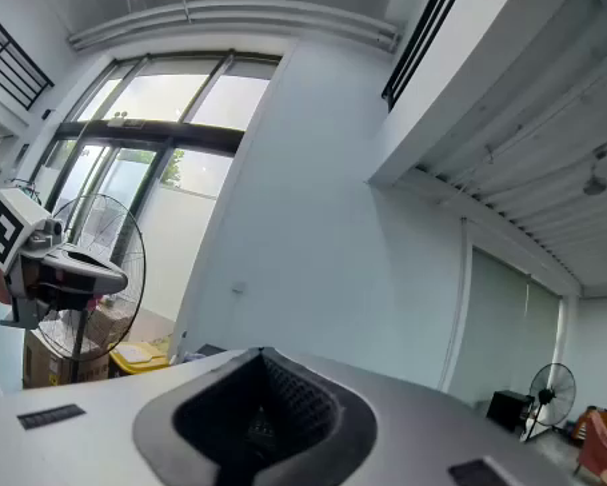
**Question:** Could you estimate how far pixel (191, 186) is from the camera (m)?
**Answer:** The depth is 1.79 meters.

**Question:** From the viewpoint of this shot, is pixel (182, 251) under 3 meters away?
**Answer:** yes

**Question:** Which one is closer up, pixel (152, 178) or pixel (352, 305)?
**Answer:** Pixel (352, 305), by the look of it.

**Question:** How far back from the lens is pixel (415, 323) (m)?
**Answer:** 1.51 meters or so.

